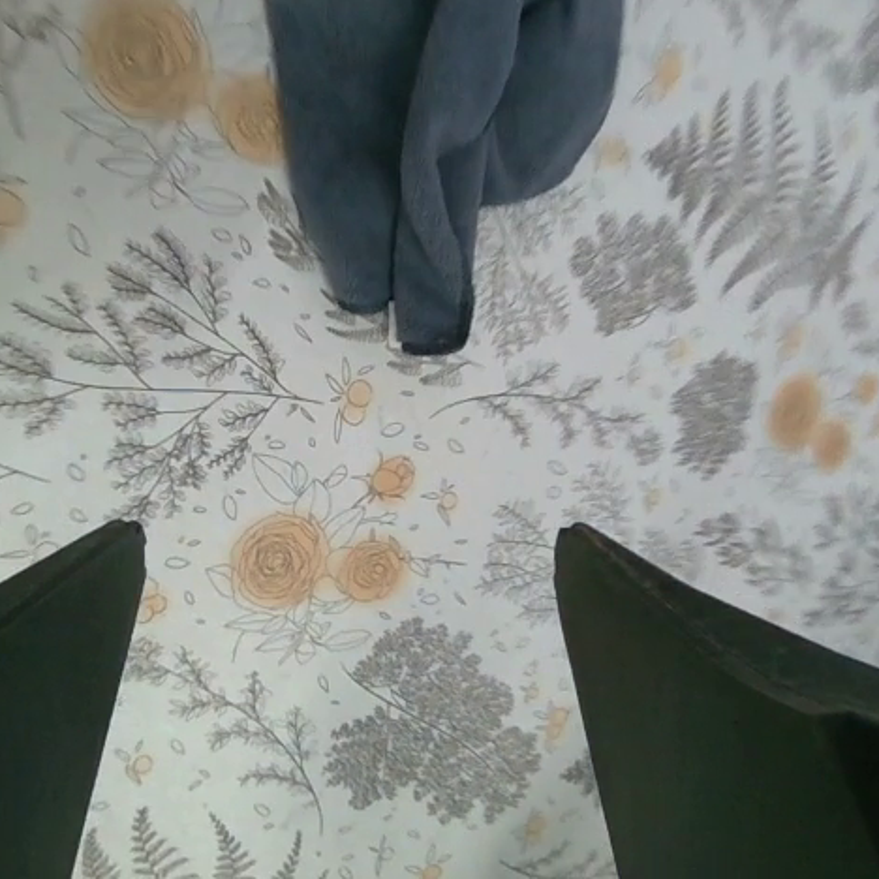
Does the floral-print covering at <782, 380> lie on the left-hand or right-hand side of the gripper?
Right.
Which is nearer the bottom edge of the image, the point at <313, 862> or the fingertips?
The point at <313, 862>.
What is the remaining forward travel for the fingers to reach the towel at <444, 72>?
6.2 inches.
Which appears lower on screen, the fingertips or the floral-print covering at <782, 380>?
The fingertips.
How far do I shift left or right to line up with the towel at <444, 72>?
1.1 inches right.
